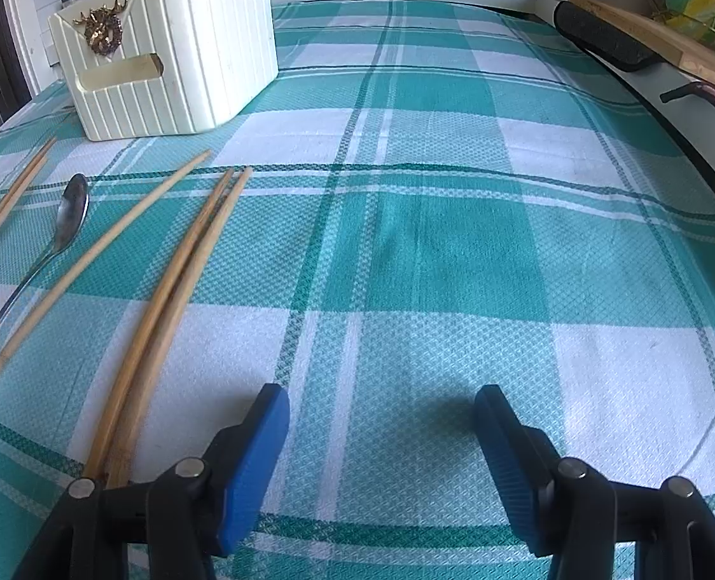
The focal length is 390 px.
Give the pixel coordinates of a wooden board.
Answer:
(686,46)

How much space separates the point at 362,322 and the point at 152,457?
0.298ft

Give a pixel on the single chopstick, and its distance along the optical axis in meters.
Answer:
[71, 276], 0.162 meters

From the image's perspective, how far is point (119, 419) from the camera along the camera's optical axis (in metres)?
0.118

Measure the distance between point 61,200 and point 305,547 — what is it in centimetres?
22.5

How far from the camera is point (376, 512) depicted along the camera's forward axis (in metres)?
0.101

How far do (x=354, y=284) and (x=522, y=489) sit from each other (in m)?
0.102

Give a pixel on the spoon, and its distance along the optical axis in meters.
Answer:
[69,218], 0.177 meters

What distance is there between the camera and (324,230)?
0.173m

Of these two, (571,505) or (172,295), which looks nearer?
(571,505)

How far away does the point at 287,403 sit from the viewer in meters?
0.117

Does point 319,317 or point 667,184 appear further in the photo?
point 667,184

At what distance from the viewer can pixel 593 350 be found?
5.04 inches

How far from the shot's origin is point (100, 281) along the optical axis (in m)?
0.162

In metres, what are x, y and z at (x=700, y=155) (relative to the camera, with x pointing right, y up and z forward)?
(0.269, 0.107, 0.206)

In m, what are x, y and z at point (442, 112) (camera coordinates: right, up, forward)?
(0.058, 0.123, 0.247)

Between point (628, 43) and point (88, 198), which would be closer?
point (88, 198)

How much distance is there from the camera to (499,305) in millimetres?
144

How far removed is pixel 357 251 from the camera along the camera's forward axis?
0.544ft

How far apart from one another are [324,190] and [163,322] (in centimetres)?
10.1

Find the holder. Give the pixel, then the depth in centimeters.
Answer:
[177, 46], 19.2 centimeters
